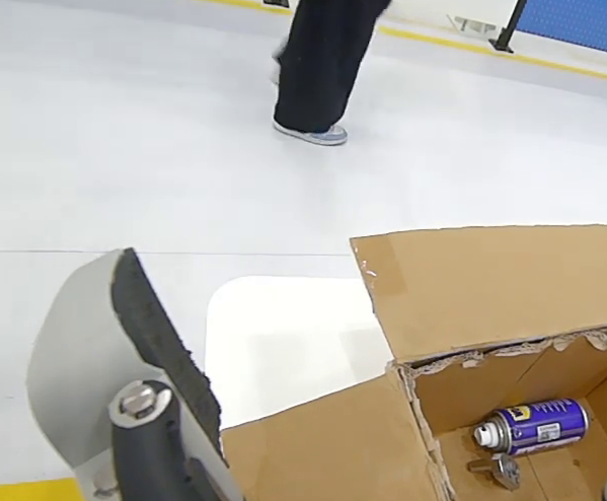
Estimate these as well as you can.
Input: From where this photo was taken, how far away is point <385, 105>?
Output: It's roughly 89.5 inches from the lens.
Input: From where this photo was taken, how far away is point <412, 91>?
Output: It's roughly 95.5 inches from the lens.
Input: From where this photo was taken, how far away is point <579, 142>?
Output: It's roughly 95.4 inches from the lens.
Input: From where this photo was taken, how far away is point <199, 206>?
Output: It's roughly 63.8 inches from the lens.
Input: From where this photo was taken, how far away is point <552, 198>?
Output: It's roughly 79.0 inches from the lens.
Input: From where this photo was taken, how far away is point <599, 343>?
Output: It's roughly 15.1 inches from the lens.
